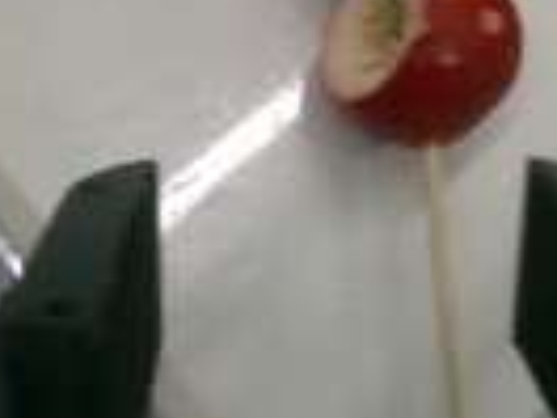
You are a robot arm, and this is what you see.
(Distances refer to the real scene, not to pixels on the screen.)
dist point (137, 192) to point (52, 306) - 2 cm
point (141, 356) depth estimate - 9 cm
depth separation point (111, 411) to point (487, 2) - 6 cm
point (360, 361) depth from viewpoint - 15 cm
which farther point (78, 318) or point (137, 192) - Point (137, 192)
